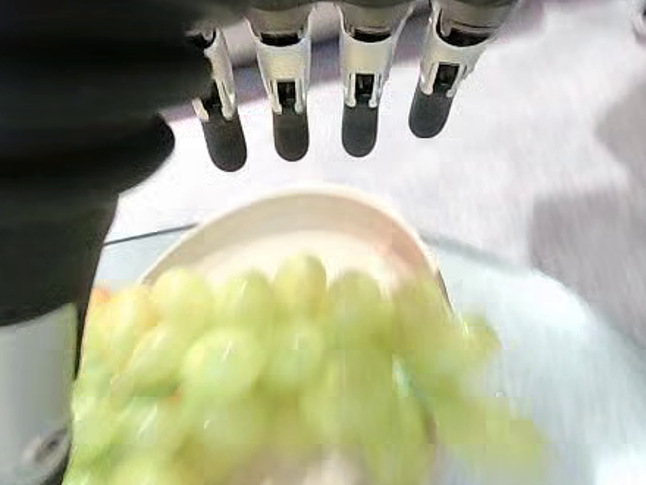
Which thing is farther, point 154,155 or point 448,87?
point 448,87

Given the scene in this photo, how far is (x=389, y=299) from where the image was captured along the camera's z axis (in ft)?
0.592

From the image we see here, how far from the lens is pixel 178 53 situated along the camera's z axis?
57mm

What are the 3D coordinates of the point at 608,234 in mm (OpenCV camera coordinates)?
(416, -11, 686)

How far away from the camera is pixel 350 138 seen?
176mm

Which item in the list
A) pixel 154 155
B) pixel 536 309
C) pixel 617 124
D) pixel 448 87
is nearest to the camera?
pixel 154 155

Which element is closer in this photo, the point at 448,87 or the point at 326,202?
the point at 448,87

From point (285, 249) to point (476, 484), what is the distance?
14.7cm

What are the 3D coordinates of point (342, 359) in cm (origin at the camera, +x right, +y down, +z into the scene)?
(0.7, 4.3, 17.0)

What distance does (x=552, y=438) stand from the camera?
0.171m

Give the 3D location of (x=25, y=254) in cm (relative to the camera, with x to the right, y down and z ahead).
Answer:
(-3.9, 0.2, 6.1)

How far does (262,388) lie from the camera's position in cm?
16.6

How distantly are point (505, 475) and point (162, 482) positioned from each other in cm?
12.0

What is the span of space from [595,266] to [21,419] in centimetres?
73.4

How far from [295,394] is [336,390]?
1.5cm

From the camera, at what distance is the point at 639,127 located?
2.469 feet

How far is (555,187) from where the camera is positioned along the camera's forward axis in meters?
0.751

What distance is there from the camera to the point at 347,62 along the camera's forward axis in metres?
0.152

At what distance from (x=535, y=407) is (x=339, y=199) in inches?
5.20

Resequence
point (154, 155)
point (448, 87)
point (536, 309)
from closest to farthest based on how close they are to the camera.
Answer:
point (154, 155) → point (448, 87) → point (536, 309)

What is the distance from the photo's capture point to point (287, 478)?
0.162 metres

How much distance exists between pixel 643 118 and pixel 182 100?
89.3cm

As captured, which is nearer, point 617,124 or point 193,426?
point 193,426
